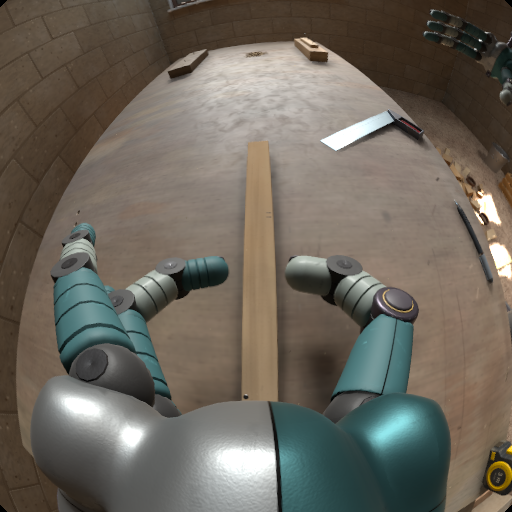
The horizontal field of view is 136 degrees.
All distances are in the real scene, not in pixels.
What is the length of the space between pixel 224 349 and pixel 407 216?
0.275m

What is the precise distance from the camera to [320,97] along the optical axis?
390 mm

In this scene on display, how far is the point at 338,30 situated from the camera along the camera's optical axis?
54.33 inches

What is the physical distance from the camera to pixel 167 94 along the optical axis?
0.525 m

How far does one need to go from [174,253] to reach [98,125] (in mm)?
1559

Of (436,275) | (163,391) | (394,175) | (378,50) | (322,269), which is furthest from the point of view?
(378,50)

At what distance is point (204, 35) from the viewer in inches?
59.67

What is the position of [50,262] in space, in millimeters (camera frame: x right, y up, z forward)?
(-398, -13, 281)

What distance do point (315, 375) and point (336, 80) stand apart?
697 millimetres

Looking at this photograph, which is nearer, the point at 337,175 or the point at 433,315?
the point at 433,315

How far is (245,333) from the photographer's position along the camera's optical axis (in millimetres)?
185

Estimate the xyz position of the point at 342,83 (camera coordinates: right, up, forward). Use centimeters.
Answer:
(24.3, 48.4, 43.2)

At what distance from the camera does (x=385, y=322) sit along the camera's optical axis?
0.103 metres

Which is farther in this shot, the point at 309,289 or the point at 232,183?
the point at 232,183

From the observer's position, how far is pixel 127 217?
289 mm

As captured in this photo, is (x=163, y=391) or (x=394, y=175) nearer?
(x=163, y=391)

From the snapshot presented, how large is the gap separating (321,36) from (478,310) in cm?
302.3

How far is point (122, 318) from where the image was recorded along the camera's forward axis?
10.6 cm

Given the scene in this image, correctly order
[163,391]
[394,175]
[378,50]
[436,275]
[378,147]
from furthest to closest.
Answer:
[378,50]
[378,147]
[394,175]
[436,275]
[163,391]

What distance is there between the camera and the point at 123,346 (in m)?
0.061

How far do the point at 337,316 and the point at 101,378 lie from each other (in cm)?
19.9

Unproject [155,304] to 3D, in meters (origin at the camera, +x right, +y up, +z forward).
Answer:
(-0.071, -0.034, 0.138)

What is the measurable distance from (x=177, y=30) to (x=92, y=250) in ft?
9.975
